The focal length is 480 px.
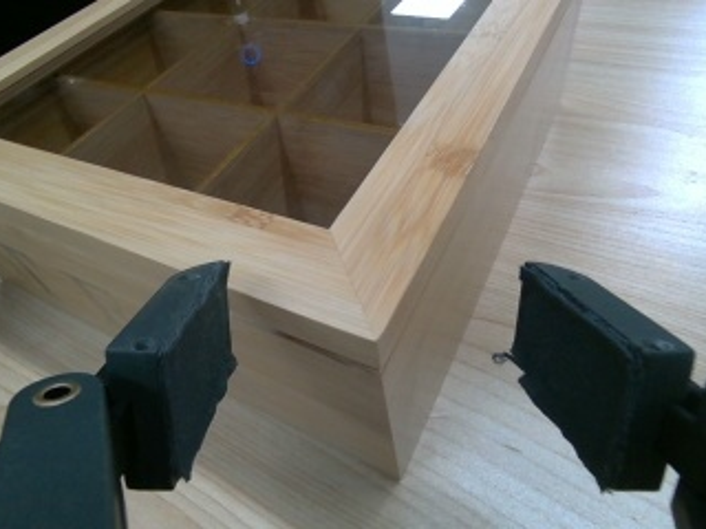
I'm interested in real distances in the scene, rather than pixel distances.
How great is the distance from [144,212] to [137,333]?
72 mm

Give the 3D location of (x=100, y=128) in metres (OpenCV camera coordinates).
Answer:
(-0.100, -0.054, 0.185)

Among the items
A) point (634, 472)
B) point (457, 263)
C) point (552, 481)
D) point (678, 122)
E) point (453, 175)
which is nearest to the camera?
point (634, 472)

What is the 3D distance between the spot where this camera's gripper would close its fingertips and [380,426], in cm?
3.4

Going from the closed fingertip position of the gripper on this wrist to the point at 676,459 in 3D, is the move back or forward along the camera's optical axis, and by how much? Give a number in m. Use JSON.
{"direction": "back", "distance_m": 0.047}

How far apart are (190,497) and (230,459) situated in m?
0.017

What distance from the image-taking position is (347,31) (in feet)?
0.675

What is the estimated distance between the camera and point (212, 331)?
3.14 inches

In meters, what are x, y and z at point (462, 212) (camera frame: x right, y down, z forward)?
(0.025, -0.012, 0.112)

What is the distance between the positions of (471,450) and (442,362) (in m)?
0.030

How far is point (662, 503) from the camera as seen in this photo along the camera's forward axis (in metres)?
0.140

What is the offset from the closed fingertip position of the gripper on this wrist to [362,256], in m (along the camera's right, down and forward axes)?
(-0.002, -0.008, -0.006)

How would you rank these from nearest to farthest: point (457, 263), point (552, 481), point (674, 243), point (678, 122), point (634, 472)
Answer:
point (634, 472) < point (457, 263) < point (552, 481) < point (674, 243) < point (678, 122)

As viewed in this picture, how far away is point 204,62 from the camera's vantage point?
0.220m

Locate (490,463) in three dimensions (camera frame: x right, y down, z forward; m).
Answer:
(0.045, 0.065, 0.157)

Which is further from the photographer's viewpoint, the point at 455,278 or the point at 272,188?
the point at 272,188

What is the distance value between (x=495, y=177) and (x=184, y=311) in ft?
0.361

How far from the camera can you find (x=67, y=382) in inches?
2.45

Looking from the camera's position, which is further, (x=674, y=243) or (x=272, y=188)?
(x=674, y=243)

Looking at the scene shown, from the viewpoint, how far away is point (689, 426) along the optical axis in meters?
0.064

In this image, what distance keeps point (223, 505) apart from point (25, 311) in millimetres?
149

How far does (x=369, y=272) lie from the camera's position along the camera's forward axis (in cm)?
10.3

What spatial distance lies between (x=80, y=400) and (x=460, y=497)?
0.128 meters

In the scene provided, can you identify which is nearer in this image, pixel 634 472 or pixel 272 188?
pixel 634 472

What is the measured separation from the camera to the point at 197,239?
0.113 m

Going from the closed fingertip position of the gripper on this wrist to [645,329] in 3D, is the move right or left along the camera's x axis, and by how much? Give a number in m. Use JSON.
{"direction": "right", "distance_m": 0.038}

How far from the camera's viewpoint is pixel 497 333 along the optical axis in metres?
0.187
